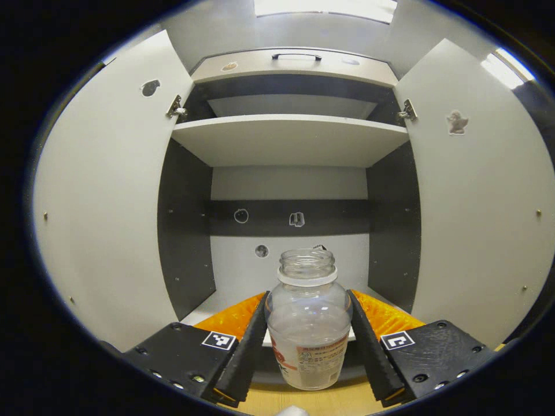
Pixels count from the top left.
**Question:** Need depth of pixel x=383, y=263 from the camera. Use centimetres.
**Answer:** Roughly 40.6 centimetres

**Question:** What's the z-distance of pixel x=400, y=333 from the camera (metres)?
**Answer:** Roughly 0.059 metres

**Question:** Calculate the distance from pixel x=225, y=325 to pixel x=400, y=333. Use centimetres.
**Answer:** Roughly 10.4 centimetres

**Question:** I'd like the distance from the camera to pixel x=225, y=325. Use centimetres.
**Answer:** Roughly 9.4 centimetres

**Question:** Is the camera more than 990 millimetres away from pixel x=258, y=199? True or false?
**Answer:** False

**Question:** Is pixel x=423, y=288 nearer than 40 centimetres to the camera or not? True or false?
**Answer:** True

